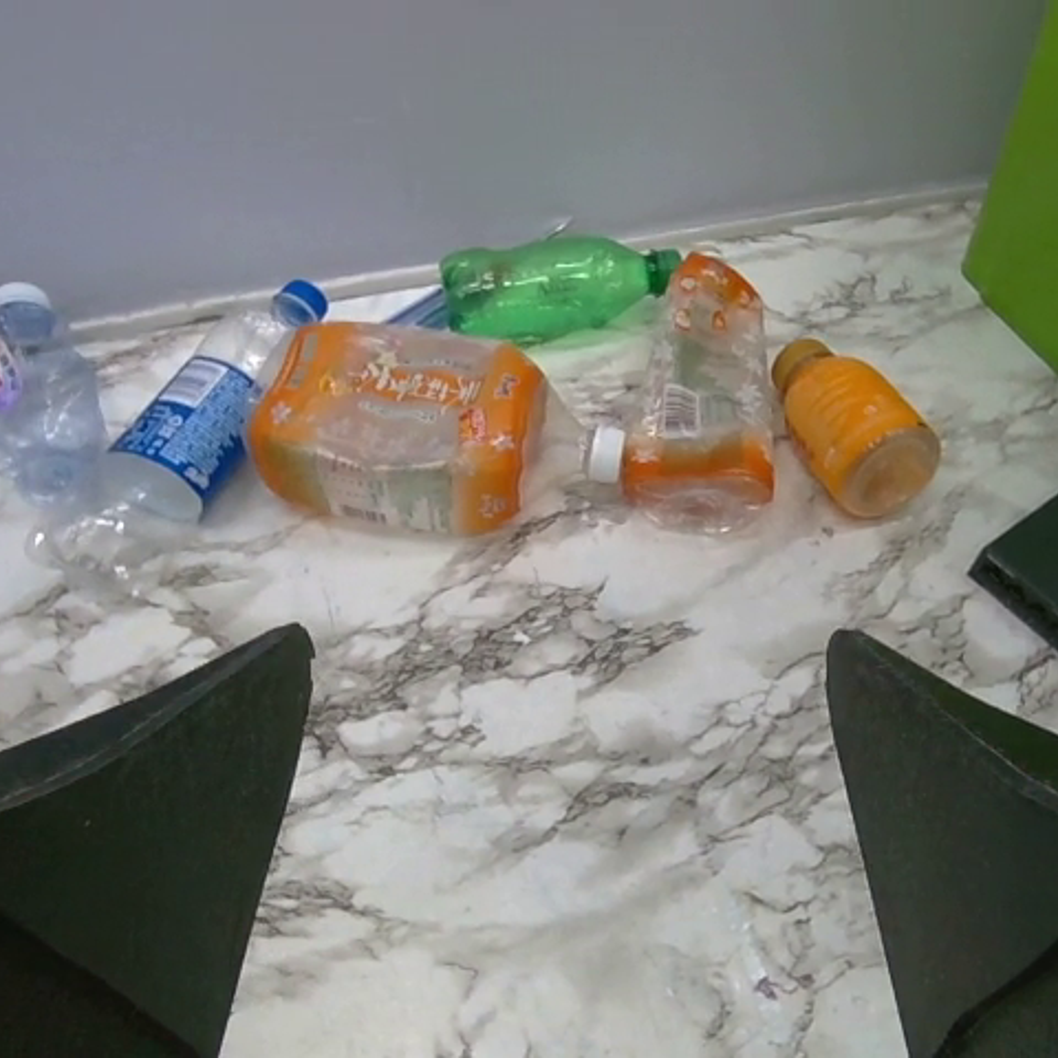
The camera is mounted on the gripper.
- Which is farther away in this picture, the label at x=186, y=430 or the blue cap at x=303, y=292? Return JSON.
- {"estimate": "blue cap"}
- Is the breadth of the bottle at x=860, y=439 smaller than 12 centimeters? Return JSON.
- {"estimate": true}
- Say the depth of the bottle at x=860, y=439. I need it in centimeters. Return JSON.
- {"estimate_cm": 45.9}
